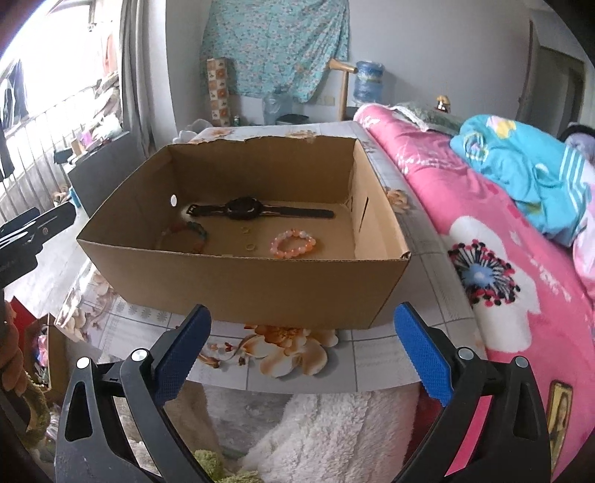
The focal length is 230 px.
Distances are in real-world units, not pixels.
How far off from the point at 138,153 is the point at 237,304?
1864mm

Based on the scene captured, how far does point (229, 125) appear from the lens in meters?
1.786

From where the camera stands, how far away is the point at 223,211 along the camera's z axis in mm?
326

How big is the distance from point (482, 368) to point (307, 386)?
6.21 inches

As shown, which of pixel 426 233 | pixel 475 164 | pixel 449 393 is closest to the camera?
pixel 449 393

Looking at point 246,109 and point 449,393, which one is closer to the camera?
point 449,393

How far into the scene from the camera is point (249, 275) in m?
0.144

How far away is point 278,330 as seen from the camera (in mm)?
212

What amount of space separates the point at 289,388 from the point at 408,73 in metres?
2.231

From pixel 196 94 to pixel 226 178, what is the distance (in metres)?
1.910

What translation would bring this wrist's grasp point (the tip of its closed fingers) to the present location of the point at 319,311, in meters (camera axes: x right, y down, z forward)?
(0.011, 0.017, 0.050)

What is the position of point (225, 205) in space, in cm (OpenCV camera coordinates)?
(-12.0, -6.0, 32.8)

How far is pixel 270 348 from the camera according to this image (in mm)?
199

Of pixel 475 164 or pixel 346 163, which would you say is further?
pixel 475 164

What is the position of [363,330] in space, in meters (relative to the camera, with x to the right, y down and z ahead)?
(0.058, 0.085, 0.212)

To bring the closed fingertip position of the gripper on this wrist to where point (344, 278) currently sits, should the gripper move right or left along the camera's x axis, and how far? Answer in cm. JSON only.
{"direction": "right", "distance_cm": 2.4}

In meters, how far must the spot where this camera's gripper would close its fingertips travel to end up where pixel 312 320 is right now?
0.070

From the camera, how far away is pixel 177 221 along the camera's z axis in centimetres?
32.0

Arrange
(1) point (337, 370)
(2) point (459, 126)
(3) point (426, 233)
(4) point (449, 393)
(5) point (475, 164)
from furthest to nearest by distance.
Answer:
(2) point (459, 126), (5) point (475, 164), (3) point (426, 233), (1) point (337, 370), (4) point (449, 393)

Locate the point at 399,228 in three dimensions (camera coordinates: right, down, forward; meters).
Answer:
(0.065, -0.011, 0.146)

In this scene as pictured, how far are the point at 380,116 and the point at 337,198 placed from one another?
1.738 feet

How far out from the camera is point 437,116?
2.056 feet

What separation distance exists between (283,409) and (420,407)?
144 millimetres

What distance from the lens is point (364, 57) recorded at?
4.541 ft

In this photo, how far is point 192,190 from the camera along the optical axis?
1.120ft

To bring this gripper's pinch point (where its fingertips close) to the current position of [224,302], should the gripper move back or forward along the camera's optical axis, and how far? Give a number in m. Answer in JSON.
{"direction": "forward", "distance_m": 0.048}

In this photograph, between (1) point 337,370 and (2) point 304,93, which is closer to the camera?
(1) point 337,370
